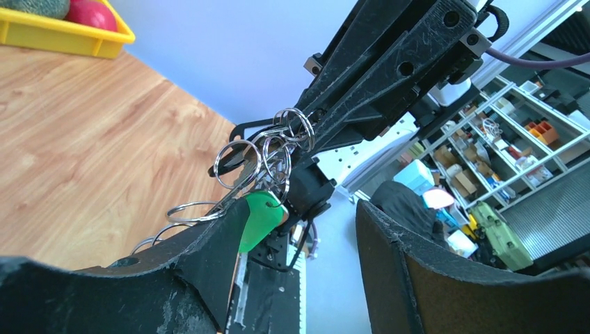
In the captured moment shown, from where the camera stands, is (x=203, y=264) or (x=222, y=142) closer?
(x=203, y=264)

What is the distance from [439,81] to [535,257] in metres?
4.899

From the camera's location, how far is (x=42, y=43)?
46.0 cm

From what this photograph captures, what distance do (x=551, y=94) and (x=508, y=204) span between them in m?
1.564

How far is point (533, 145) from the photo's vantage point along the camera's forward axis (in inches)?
161.27

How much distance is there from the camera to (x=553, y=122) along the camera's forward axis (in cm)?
394.6

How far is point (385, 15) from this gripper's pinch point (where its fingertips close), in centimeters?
11.0

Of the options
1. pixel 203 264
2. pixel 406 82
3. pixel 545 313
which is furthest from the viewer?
pixel 406 82

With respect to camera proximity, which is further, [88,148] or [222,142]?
[222,142]

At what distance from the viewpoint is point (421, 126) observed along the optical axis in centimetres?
53.0

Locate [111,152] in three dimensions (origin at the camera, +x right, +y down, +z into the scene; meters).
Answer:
(-0.276, -0.026, 0.437)

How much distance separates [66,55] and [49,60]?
1.34 inches

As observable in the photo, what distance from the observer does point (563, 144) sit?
382.2 cm

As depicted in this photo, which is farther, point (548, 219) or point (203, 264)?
point (548, 219)

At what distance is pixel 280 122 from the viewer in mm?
150

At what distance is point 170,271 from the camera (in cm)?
6.8

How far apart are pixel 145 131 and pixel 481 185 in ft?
16.564

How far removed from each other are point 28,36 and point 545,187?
17.069 feet

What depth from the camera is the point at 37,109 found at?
15.81 inches

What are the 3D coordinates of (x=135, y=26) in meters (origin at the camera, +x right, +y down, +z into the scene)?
(-0.361, -0.312, 0.650)

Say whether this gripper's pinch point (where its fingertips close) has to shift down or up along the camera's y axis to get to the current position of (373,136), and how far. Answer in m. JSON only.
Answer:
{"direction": "up", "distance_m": 0.042}

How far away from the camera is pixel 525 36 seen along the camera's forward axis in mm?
641

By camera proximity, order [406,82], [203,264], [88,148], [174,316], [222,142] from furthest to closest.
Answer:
1. [222,142]
2. [88,148]
3. [406,82]
4. [203,264]
5. [174,316]

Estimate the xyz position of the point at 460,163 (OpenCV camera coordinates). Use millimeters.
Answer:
(2647, -100, 4964)

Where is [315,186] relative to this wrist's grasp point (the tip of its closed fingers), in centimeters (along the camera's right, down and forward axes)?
(2.5, 0.9, 33.0)

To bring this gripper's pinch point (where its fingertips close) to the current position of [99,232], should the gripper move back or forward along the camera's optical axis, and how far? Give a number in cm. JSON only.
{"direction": "forward", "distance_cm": 20.4}

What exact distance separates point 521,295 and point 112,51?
26.70 inches
